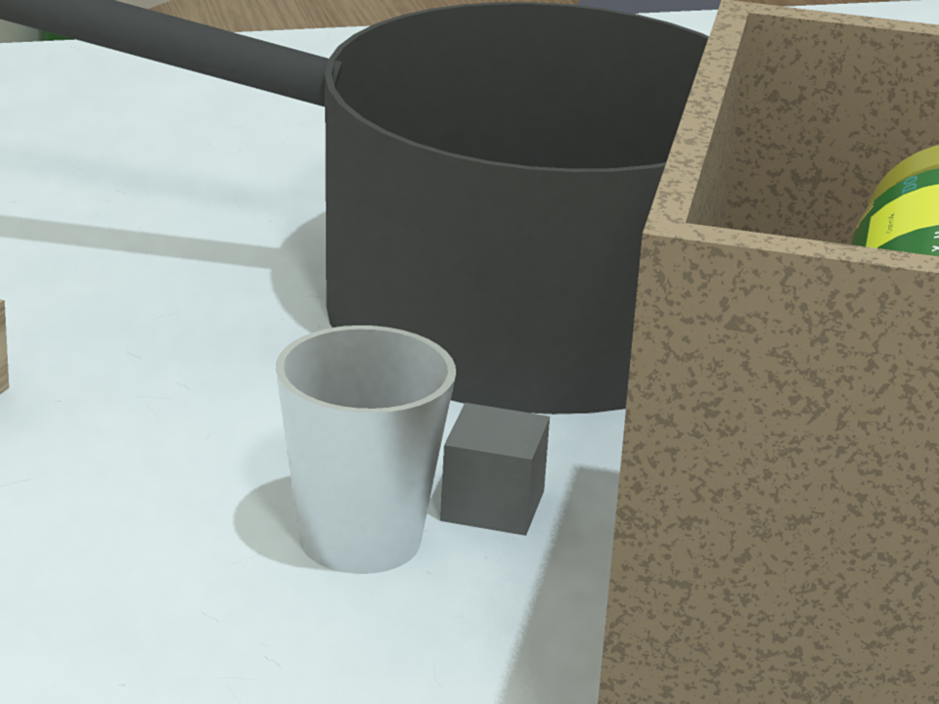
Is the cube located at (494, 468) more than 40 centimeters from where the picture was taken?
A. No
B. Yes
B

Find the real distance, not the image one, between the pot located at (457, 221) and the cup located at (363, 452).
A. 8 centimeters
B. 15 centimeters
B

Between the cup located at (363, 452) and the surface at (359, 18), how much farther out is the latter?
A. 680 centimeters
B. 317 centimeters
B

